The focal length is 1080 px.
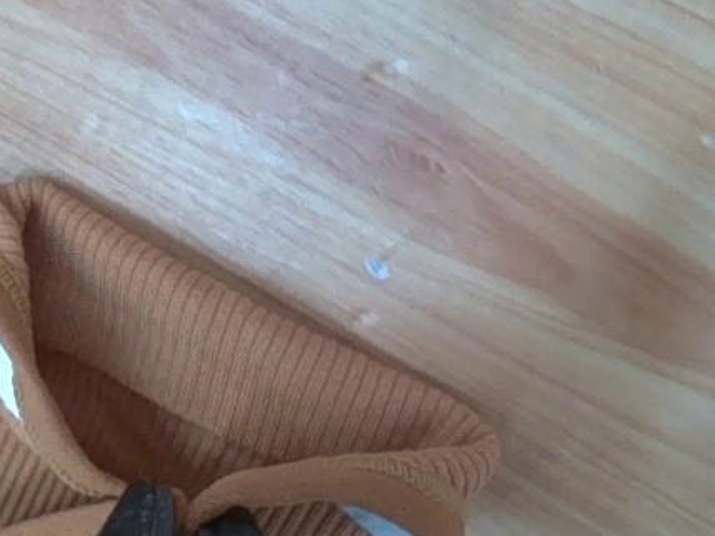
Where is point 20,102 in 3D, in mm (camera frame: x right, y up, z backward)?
(-51, 25, -162)

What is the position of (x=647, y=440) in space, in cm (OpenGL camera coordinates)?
(3.9, -2.4, -15.0)

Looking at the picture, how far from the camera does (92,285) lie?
0.159m

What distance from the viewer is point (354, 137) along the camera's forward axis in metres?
0.151

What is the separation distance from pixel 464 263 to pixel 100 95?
5.8 cm

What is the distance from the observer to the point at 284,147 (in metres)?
0.153

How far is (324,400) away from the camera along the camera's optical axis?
15.5 cm

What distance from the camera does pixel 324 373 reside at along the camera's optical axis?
15.4 centimetres

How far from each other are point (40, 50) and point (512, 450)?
9.0cm

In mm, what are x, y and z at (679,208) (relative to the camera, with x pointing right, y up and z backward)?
(39, 7, -143)

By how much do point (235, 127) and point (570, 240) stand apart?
0.158ft

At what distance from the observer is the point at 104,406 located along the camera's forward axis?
0.534 feet

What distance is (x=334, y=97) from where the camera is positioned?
0.150 meters

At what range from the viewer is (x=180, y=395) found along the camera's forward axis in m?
0.160

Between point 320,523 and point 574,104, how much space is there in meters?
0.063

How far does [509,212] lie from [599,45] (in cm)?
2.3

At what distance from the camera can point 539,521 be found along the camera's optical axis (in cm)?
15.6
